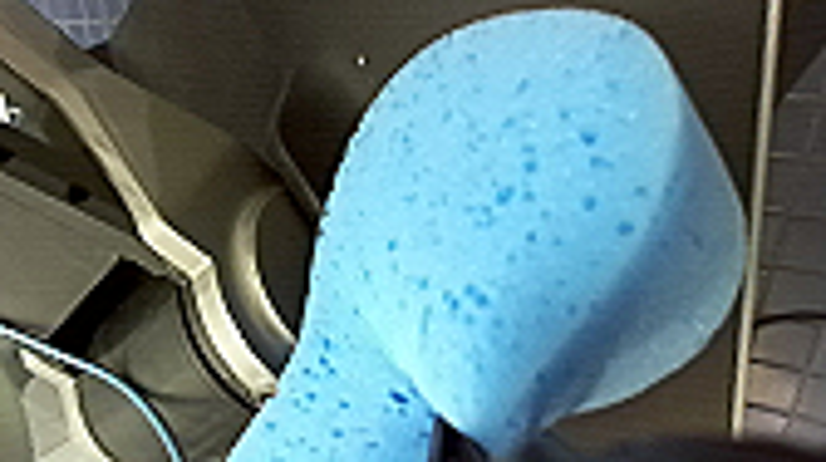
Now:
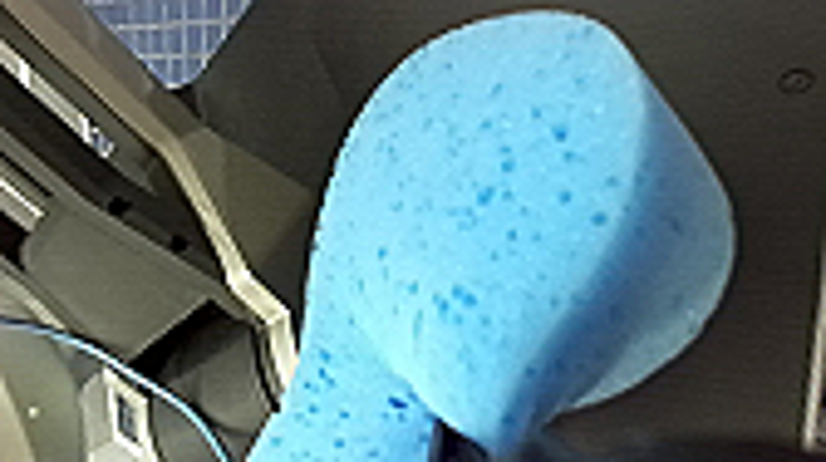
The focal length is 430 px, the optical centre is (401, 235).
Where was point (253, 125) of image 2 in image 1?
[177, 78]
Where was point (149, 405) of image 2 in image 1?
[78, 383]
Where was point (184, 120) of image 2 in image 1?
[76, 58]
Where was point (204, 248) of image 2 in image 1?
[110, 198]
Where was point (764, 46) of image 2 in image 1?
out of view
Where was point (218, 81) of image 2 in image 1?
[135, 32]
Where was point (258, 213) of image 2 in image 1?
[172, 157]
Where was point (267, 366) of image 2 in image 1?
[196, 322]
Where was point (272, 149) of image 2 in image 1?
[200, 103]
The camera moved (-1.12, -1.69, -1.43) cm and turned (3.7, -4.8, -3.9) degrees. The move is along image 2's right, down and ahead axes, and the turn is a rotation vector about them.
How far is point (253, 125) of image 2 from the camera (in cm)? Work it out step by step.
In image 1: (177, 78)
Lens distortion: small
Without the rotation = (177, 78) rotated by (-3.7, 4.8, 3.9) degrees = (235, 101)
Parallax in y = 101 − 125 = -24 px
Pixels from centre = 101 − 235 = -134 px
Depth = (focal length × move down − pixels from centre × move ahead) ÷ parallax = (430 × (-1.69) − (-134) × (-1.43)) ÷ (-24) = (-726.7 − 191.62) ÷ (-24) = -918.32 ÷ (-24) = 38.3 cm
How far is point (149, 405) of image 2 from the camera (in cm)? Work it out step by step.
In image 1: (78, 383)
Lens distortion: small
Without the rotation = (78, 383) rotated by (-3.7, 4.8, 3.9) degrees = (115, 385)
Parallax in x = 115 − 149 = -34 px
Pixels from centre = 115 − 401 = -286 px
Depth = (focal length × move right − pixels from centre × move ahead) ÷ parallax = (430 × (-1.12) − (-286) × (-1.43)) ÷ (-34) = (-481.6 − 408.98) ÷ (-34) = -890.58 ÷ (-34) = 26.2 cm
